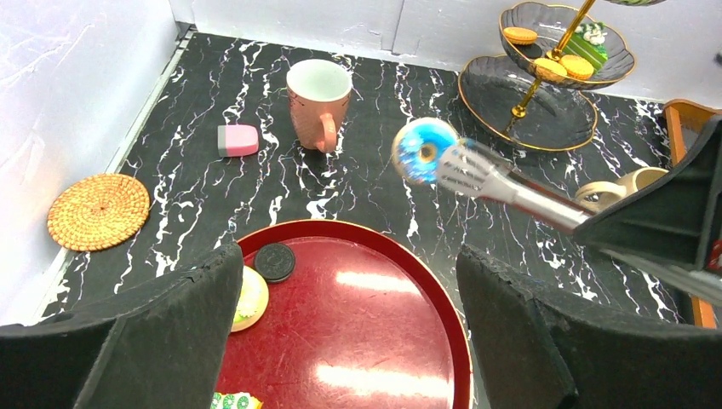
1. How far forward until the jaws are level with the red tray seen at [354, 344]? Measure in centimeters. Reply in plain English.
Along the gripper's pointing direction, the red tray seen at [354, 344] lies ahead of the fingertips by 5.4 cm.
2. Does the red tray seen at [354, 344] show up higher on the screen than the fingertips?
No.
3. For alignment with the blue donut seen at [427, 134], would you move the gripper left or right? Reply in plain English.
To center on the blue donut seen at [427, 134], the arm must translate right.
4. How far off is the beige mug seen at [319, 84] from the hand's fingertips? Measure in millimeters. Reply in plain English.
The gap from the gripper tips to the beige mug seen at [319, 84] is around 355 mm.
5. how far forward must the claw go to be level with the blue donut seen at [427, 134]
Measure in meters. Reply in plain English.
The forward distance from the fingertips along the gripper's axis to the blue donut seen at [427, 134] is 0.216 m.
